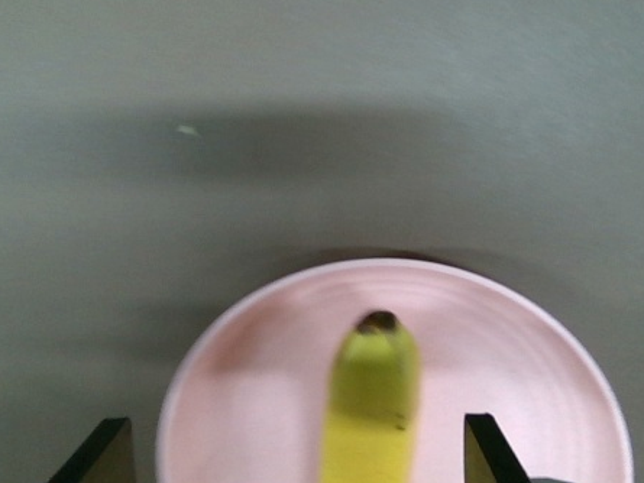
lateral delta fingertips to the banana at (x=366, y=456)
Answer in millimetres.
right by 25
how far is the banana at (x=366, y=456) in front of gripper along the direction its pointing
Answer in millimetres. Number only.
76
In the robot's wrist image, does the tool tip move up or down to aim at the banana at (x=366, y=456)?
down
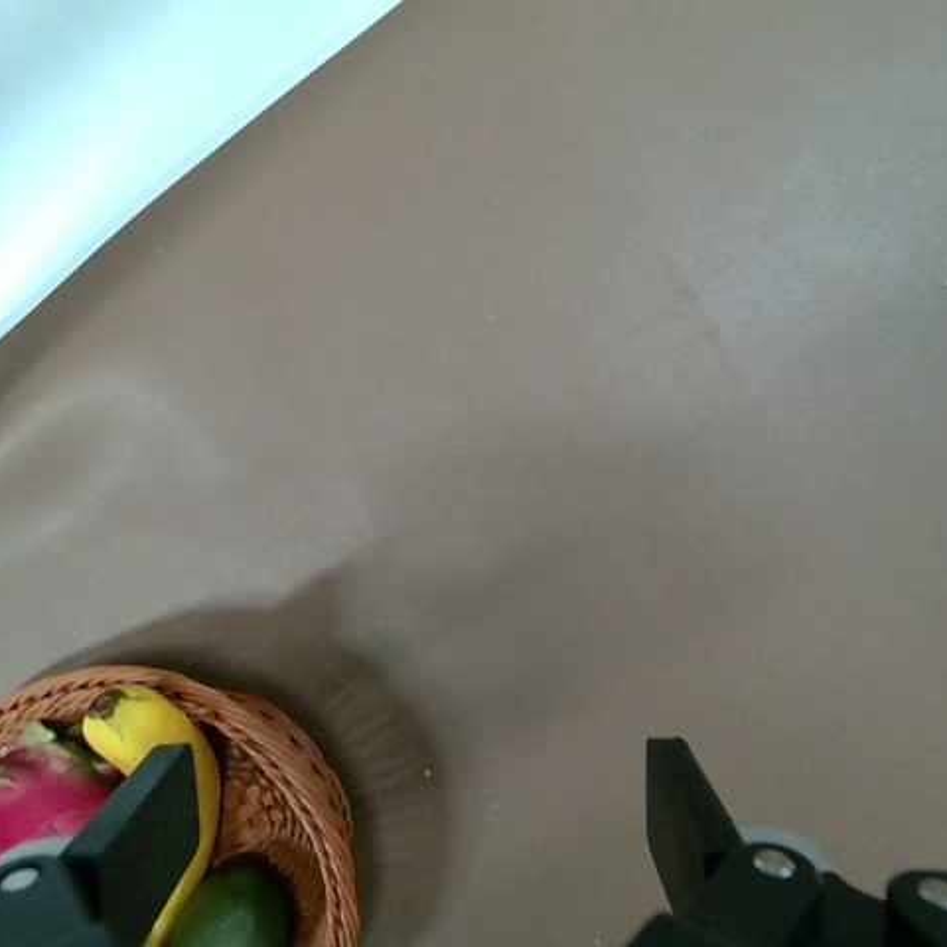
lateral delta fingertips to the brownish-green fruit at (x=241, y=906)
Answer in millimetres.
left by 115
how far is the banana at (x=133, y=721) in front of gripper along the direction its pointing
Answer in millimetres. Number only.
181
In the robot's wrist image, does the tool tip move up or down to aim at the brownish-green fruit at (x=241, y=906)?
down
